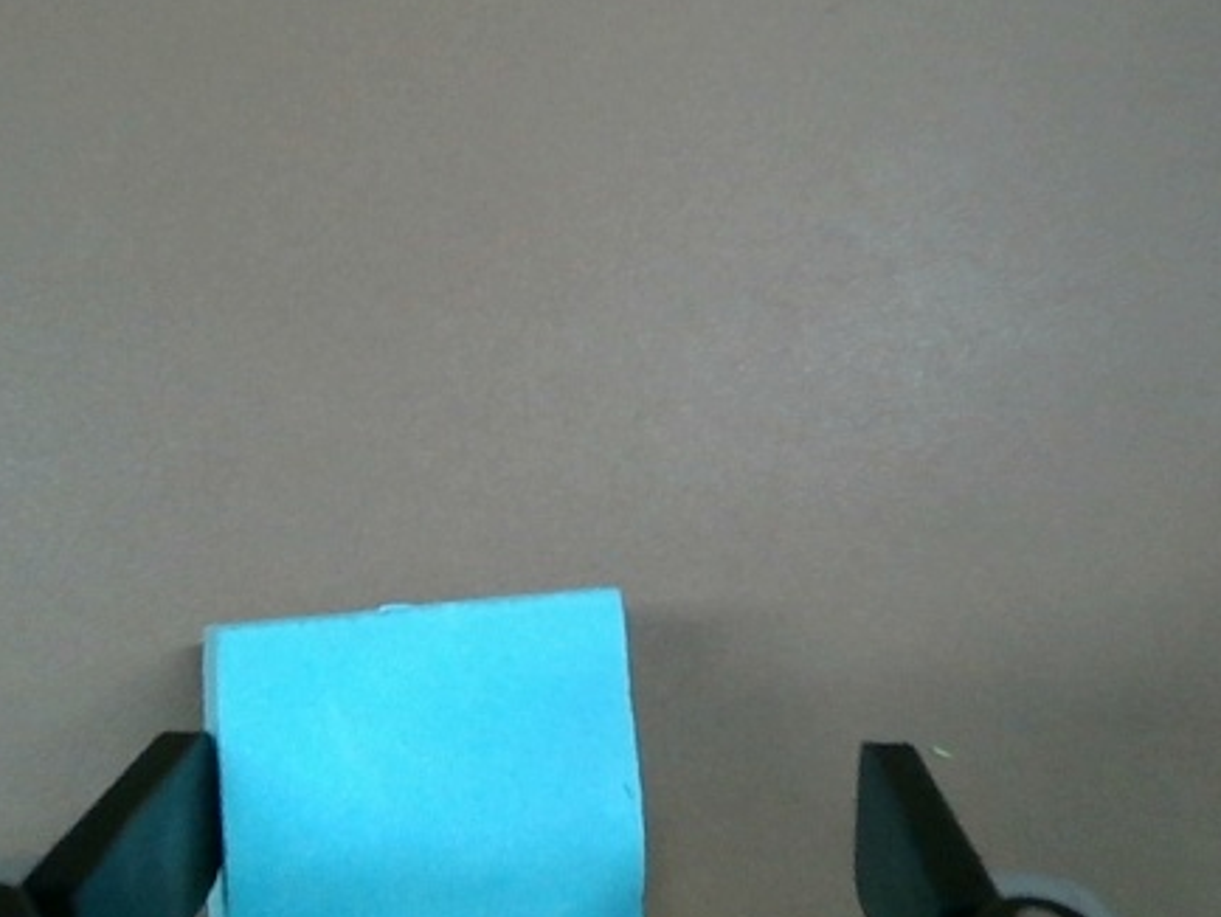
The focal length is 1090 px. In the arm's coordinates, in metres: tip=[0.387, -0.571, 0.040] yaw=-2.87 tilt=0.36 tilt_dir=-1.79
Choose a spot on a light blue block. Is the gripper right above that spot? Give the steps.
Light blue block: at (434, 791)
Going straight down, the gripper lands at: (539, 795)
Gap right in the picture ≈ -0.016 m
Gap up in the picture ≈ 0.003 m
Picture right, in the arm's axes = (cos(yaw), sin(yaw)) = (cos(-2.87), sin(-2.87)) = (-0.963, -0.268)
Picture up, in the arm's axes = (-sin(yaw), cos(yaw)) = (0.268, -0.963)
Move = gap right * picture right + gap up * picture up = -0.016 * (-0.963, -0.268) + 0.003 * (0.268, -0.963) = (0.016, 0.001) m
Goal = tip + move = (0.387, -0.571) + (0.016, 0.001) = (0.403, -0.570) m
Length of the move = sqrt(0.016^2 + 0.001^2) = 0.016 m
Lined up (within 0.02 m)? 0.016 < 0.02, so yes
